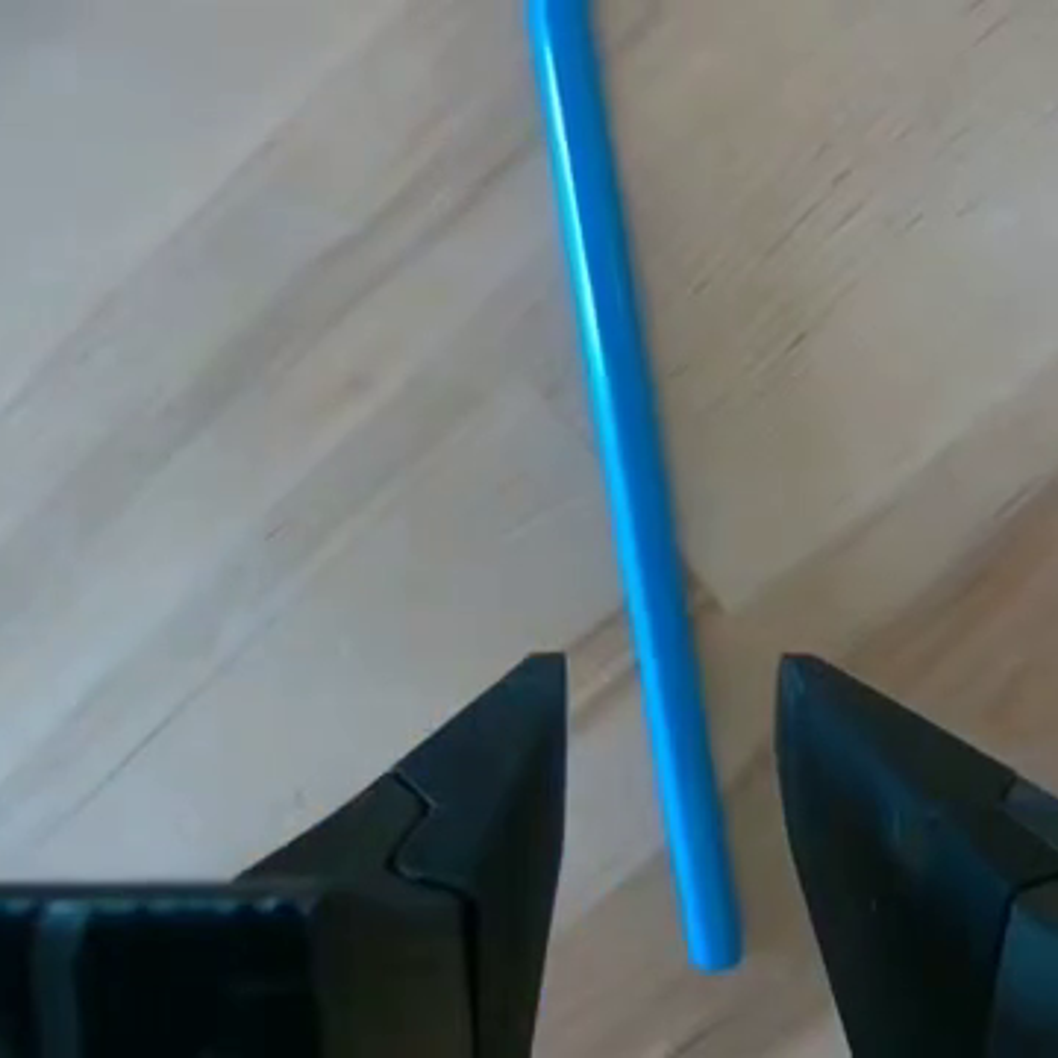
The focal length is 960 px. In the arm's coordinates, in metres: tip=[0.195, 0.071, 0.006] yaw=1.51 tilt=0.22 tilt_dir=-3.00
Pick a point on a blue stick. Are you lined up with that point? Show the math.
Blue stick: pixel (624, 501)
Where the gripper would land: (682, 665)
Error right in the image: about -0.007 m
Error up in the image: about 0.022 m
Image right, in the arm's axes = (cos(yaw), sin(yaw)) = (cos(1.51), sin(1.51)) = (0.061, 0.998)
Image up, in the arm's axes = (-sin(yaw), cos(yaw)) = (-0.998, 0.061)
Move = error right * image right + error up * image up = -0.007 * (0.061, 0.998) + 0.022 * (-0.998, 0.061) = (-0.022, -0.006) m
New position = tip + move = (0.195, 0.071) + (-0.022, -0.006) = (0.173, 0.065) m
Distance to move = sqrt((-0.022)^2 + (-0.006)^2) = 0.023 m
Lined up (within 0.02 m)? 0.023 >= 0.02, so no
